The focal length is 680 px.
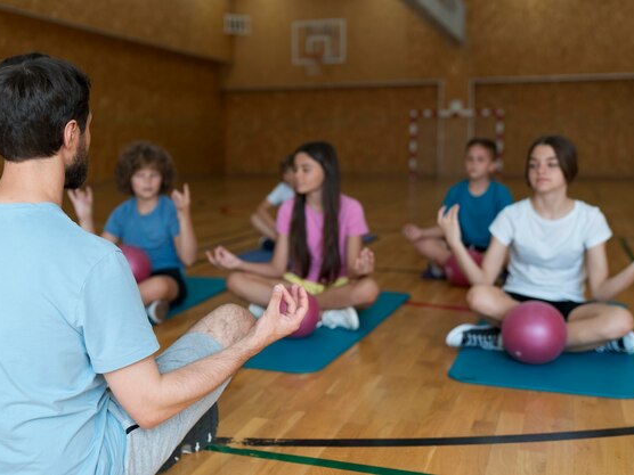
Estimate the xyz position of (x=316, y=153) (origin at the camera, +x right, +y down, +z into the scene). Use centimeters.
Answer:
(0, -39, 313)

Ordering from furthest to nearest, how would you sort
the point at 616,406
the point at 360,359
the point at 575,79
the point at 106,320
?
1. the point at 575,79
2. the point at 360,359
3. the point at 616,406
4. the point at 106,320

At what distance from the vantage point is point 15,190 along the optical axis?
1.13 metres

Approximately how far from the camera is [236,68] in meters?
14.1

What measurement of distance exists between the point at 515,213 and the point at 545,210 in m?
0.12

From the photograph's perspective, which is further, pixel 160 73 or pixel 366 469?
pixel 160 73

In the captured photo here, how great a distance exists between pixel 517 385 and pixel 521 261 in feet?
2.29

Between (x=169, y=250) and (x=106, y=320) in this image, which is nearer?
(x=106, y=320)

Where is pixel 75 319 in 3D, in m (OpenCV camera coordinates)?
(-0.39, 0.13, 1.11)

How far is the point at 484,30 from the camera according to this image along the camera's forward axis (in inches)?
488

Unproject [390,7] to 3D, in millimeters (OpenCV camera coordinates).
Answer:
(1396, -4372, 12934)

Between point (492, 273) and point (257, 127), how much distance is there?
39.9ft

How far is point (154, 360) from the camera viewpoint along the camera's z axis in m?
1.29

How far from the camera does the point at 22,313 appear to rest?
109cm

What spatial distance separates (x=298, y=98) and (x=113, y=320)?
13.4 meters

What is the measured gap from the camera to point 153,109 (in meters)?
12.3

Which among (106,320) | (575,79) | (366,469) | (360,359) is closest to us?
(106,320)

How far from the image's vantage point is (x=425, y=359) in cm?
275

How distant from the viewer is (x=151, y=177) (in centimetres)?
342

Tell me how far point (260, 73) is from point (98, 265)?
13333 mm

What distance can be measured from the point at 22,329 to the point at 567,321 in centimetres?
220

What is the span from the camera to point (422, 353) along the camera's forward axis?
2816 millimetres
